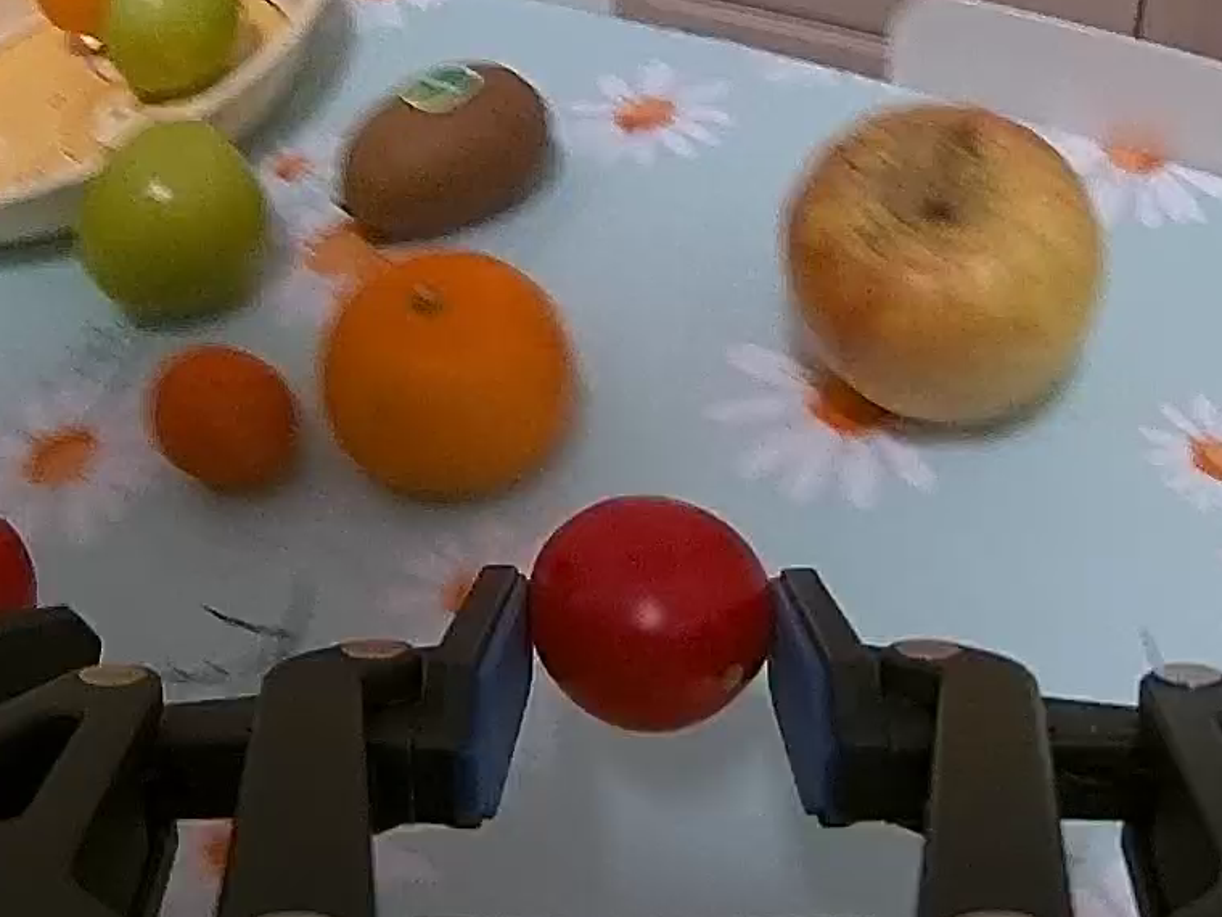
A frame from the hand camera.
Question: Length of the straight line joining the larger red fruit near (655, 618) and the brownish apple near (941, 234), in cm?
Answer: They're about 13.8 centimetres apart.

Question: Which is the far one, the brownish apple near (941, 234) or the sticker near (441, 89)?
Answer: The sticker is further.

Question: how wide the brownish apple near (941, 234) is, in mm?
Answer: 68 millimetres, roughly.

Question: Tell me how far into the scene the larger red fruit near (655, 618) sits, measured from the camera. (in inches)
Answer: The depth is 5.1 inches.

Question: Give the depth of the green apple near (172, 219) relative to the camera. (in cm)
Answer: It's about 29.9 centimetres away.

